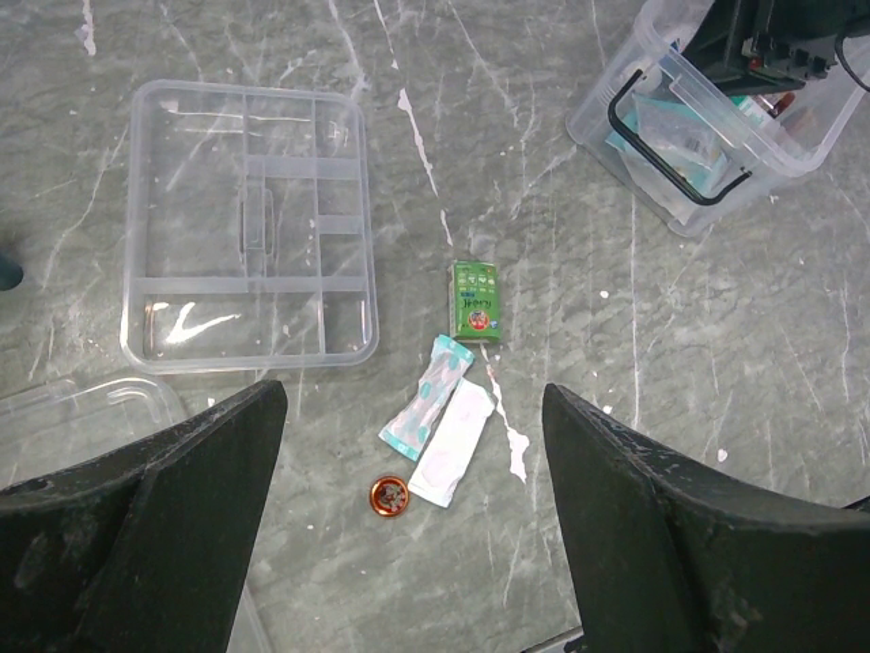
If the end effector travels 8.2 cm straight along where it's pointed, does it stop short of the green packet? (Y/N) Y
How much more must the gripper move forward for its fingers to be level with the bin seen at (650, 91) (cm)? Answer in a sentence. Along where the gripper points, the separation between its tips and the bin seen at (650, 91) is 30.8 cm.
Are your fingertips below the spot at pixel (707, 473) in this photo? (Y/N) N.
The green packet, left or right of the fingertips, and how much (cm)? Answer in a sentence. Lining my fingers up with the green packet takes a sideways move of 2.7 cm right.
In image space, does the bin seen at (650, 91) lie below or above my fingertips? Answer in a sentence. The bin seen at (650, 91) appears above the fingertips in the image.
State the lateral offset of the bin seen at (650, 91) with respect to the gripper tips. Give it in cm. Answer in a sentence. The TCP must translate sideways to align with the bin seen at (650, 91), by 15.6 cm right.
